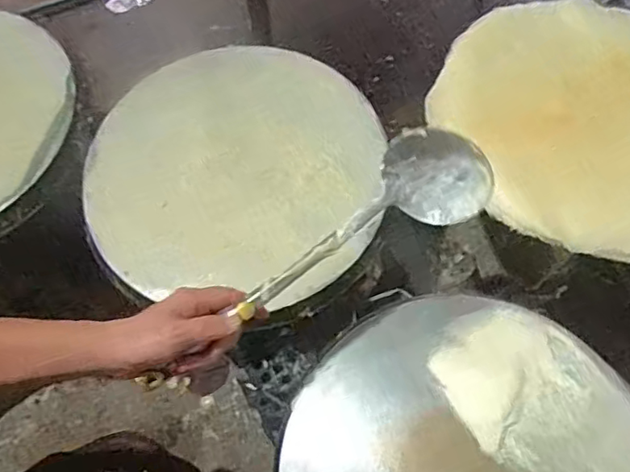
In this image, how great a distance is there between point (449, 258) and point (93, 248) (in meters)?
0.59

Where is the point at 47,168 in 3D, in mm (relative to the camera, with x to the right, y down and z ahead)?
(-355, -89, 765)

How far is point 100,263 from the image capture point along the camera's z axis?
718mm

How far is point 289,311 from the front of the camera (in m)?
0.69

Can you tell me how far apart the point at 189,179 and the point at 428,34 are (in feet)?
4.99

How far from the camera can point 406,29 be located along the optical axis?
196.6cm

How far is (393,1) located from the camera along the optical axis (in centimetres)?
190.2

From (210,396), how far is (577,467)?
3.232ft

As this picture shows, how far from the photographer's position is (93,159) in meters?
0.75

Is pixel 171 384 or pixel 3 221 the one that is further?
pixel 171 384

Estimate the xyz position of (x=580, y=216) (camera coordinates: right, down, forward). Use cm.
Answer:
(32.5, -2.4, 70.8)

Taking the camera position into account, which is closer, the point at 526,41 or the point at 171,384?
the point at 526,41

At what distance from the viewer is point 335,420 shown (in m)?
0.62

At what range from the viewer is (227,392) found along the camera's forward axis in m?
1.41

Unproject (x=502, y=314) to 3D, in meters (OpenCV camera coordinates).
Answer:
(0.208, 0.088, 0.643)

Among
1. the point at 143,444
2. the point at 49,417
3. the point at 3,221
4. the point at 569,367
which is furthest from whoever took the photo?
the point at 49,417

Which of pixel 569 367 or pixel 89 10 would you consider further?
pixel 89 10

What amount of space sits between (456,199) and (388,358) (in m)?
0.21

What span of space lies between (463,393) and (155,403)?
997mm

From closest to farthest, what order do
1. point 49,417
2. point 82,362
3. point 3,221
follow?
point 82,362 < point 3,221 < point 49,417

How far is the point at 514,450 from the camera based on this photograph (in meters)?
0.59

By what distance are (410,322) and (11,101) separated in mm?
601

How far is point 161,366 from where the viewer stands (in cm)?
47.7
